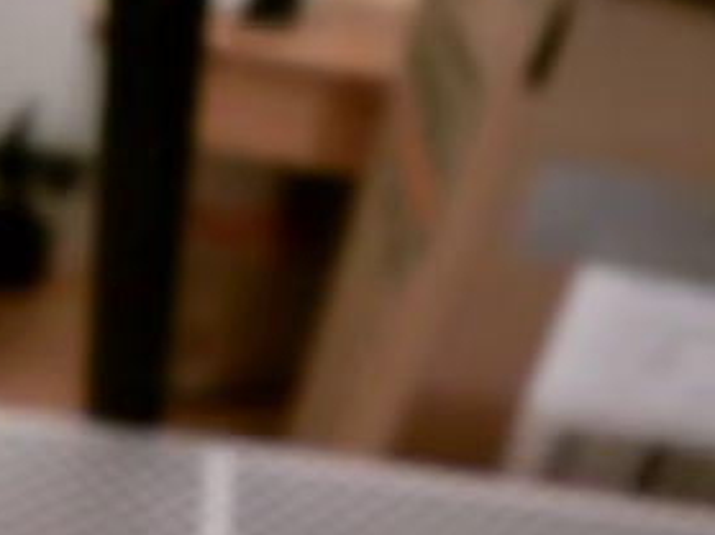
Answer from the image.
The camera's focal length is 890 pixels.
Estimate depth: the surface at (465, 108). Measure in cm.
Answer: 55.0
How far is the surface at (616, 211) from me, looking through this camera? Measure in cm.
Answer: 50.1
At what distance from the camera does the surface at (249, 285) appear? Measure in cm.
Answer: 122.4
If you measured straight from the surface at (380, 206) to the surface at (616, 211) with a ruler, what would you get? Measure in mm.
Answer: 279
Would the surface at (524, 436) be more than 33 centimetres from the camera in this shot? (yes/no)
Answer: yes
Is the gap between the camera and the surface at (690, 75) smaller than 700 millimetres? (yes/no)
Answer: yes
